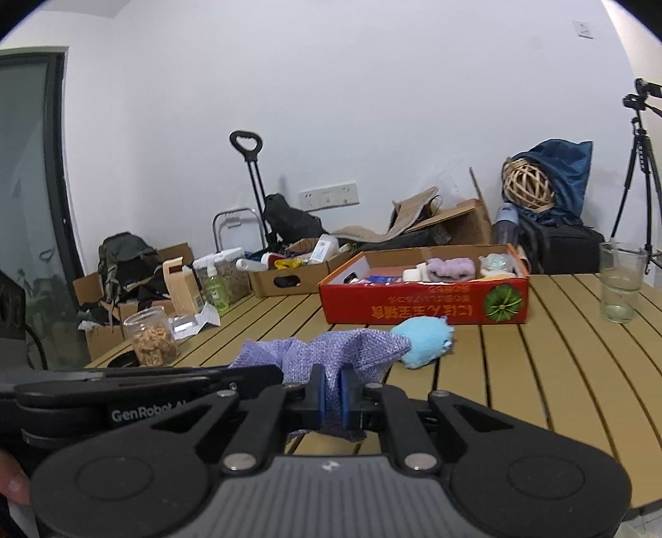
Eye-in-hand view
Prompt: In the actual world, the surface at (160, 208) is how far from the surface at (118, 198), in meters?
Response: 0.424 meters

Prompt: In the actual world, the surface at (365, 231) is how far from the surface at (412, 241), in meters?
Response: 0.197 meters

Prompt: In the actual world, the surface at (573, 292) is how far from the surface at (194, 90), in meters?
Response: 1.767 meters

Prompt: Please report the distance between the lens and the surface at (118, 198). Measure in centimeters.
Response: 159.2 centimeters

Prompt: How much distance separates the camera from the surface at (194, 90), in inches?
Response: 47.9 inches

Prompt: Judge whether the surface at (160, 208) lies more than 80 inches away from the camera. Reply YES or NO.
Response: NO

